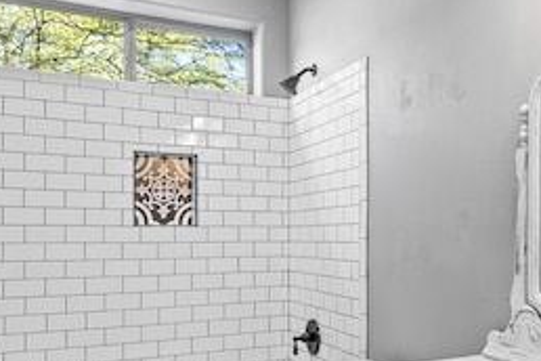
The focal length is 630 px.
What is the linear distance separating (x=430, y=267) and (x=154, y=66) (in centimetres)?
207

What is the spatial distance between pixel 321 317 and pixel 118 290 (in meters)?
1.01

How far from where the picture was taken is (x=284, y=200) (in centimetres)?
357

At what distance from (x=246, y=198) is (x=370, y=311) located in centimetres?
116

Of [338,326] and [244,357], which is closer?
[338,326]

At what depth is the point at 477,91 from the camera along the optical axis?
6.46ft

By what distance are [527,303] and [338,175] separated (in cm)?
142

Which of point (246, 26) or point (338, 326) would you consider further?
point (246, 26)

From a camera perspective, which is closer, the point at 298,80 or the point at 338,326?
the point at 338,326

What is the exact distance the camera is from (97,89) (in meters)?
3.35

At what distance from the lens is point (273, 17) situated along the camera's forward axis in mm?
3650

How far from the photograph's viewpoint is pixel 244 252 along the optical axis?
136 inches

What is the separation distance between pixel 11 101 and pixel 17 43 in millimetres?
408

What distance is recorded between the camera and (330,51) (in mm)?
3096

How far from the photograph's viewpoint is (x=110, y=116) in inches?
132

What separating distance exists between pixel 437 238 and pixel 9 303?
2.05 metres

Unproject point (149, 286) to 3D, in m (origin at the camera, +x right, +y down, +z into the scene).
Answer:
(-0.58, 0.55, 3.32)

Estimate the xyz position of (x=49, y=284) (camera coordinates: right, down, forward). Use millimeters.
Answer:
(-1002, 506, 3203)

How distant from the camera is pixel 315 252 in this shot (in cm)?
317

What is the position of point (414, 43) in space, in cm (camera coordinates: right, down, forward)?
(54, -51, 234)

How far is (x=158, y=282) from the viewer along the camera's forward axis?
10.9 feet
